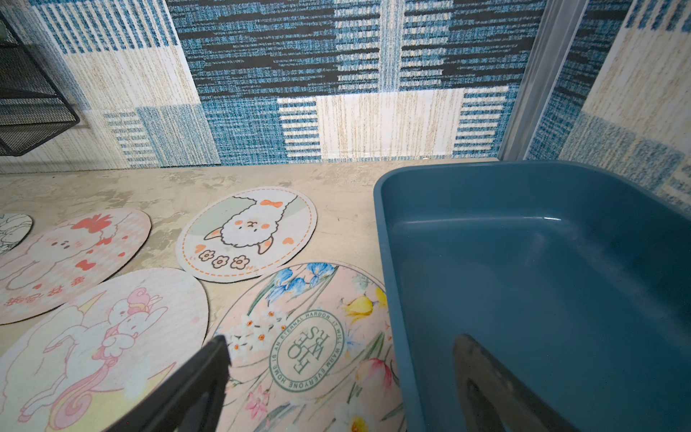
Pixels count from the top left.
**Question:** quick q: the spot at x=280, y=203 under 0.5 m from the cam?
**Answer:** yes

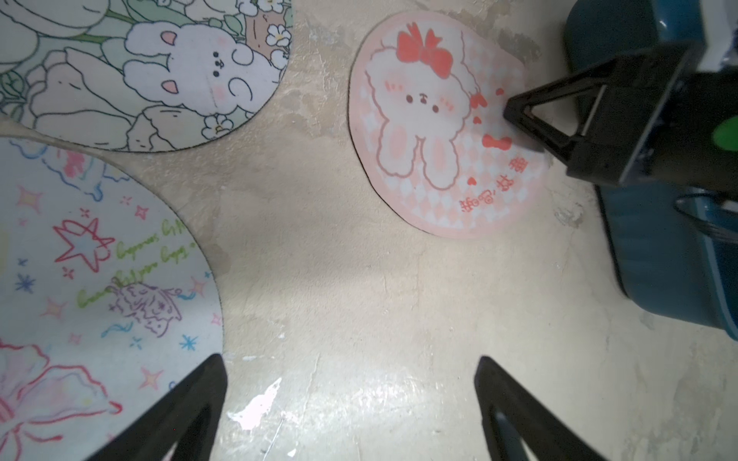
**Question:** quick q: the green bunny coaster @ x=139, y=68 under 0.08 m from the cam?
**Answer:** no

